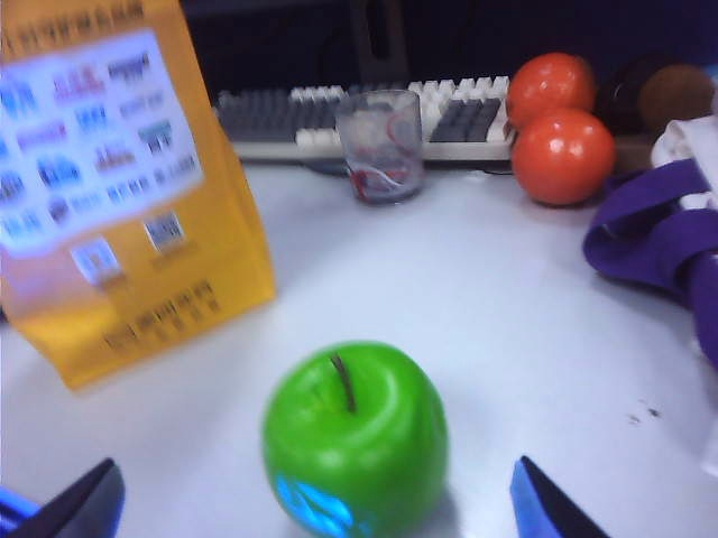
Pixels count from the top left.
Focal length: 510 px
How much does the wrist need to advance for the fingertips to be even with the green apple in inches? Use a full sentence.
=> The forward distance from the fingertips along the tool axis to the green apple is 2.5 inches.
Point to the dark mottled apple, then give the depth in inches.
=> I don't see the dark mottled apple anywhere in the frame.
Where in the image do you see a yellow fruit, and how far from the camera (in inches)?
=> There isn't a yellow fruit in this view.
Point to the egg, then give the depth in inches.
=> I can't see the egg here.
